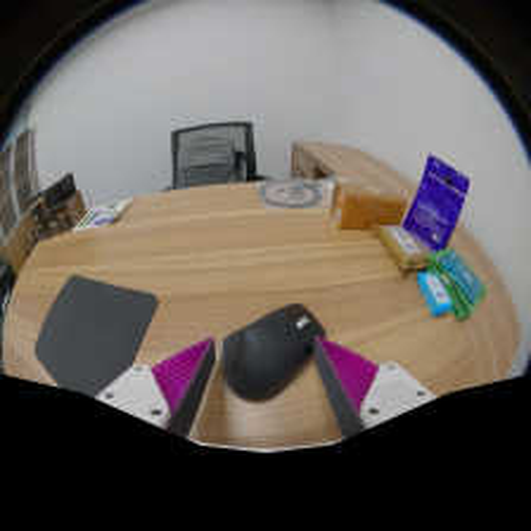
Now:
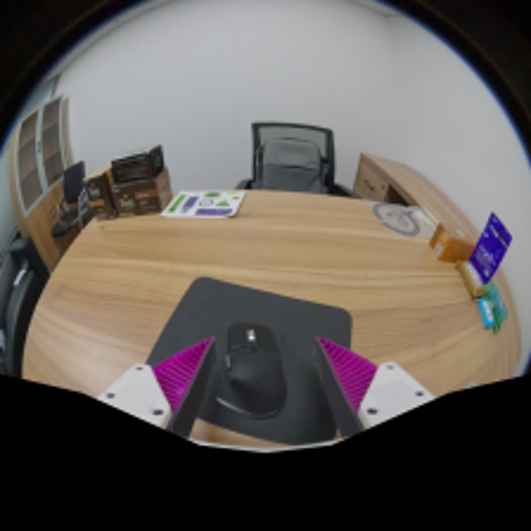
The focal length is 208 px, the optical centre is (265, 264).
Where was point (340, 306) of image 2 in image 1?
[150, 291]
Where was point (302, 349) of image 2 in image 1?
[107, 331]
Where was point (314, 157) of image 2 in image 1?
[227, 153]
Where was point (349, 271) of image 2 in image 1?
[184, 255]
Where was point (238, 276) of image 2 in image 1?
[93, 271]
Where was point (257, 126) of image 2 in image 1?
[176, 134]
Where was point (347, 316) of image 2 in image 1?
[154, 300]
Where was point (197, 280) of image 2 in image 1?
[70, 278]
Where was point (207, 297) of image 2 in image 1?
[71, 289]
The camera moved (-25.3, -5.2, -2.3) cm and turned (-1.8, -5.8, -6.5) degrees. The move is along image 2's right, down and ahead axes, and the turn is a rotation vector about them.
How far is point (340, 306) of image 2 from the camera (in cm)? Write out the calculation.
In image 1: (150, 291)
Lens distortion: too large to triangulate
Depth ~ 30.6 cm
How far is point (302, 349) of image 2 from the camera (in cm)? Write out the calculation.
In image 1: (107, 331)
Lens distortion: too large to triangulate
Depth ~ 25.6 cm
